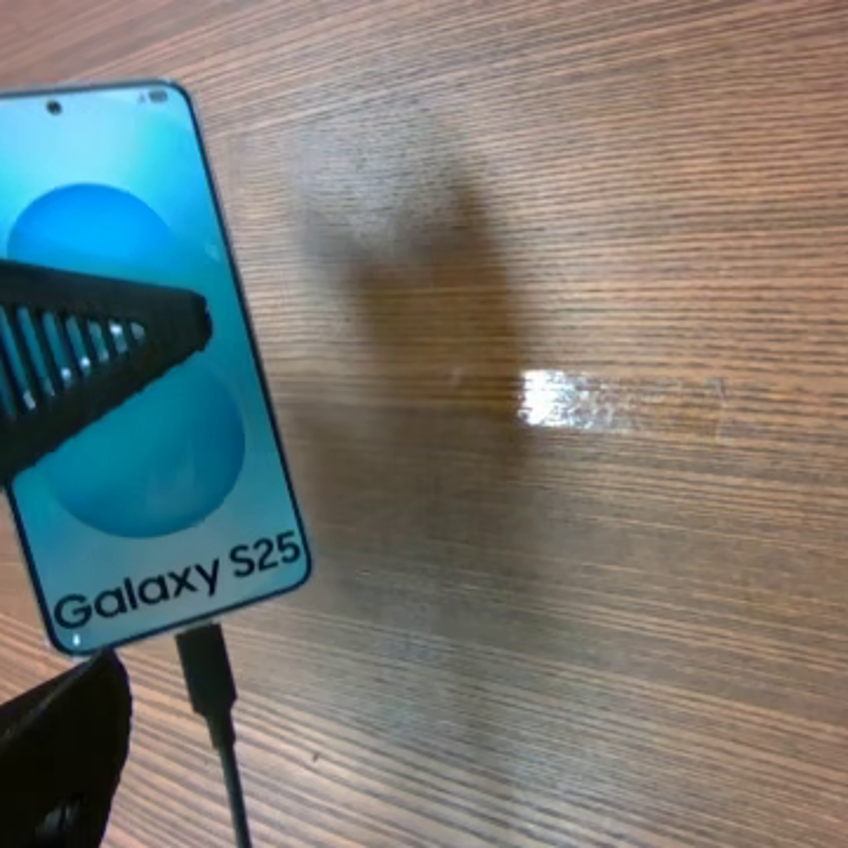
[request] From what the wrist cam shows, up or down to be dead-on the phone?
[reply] Up
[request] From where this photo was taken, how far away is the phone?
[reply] 19.0 cm
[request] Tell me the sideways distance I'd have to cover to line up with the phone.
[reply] Left: 11.0 cm
